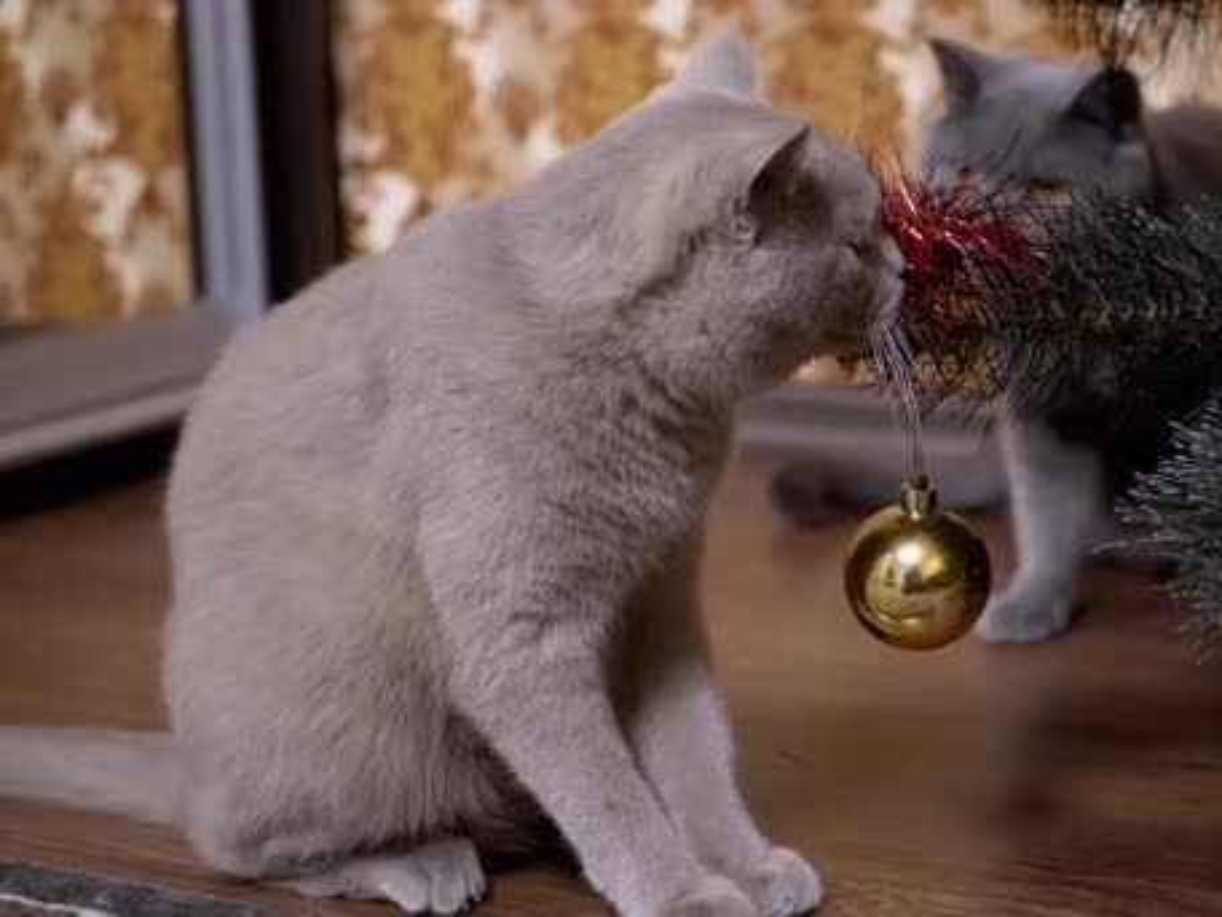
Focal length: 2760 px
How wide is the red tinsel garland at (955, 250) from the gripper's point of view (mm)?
66 mm
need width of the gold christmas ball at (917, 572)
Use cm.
6.0 cm
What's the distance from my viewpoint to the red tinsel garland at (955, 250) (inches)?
44.0 in
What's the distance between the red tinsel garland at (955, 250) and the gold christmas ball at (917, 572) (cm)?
13.6 cm
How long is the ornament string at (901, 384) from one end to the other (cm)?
6.5 cm
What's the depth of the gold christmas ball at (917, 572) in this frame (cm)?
115.0 cm
